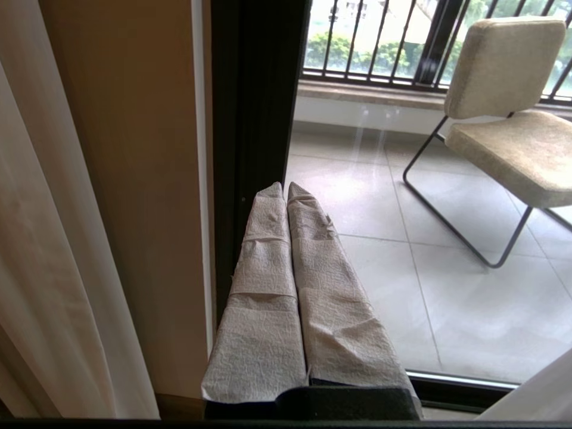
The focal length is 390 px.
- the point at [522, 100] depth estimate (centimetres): 182.9
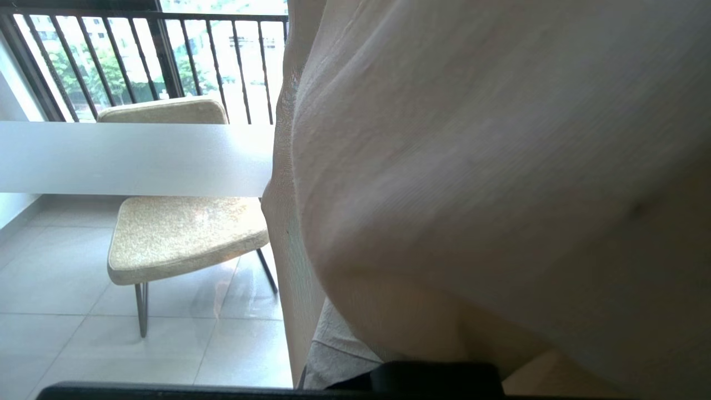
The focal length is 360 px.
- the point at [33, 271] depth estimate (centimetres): 172.2
